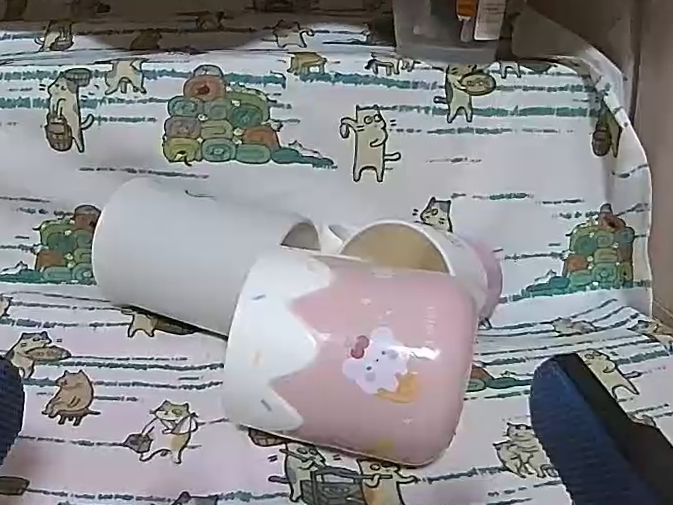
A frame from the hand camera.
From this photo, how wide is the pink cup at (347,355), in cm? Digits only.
9.3

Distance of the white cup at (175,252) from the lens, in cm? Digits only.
32.9

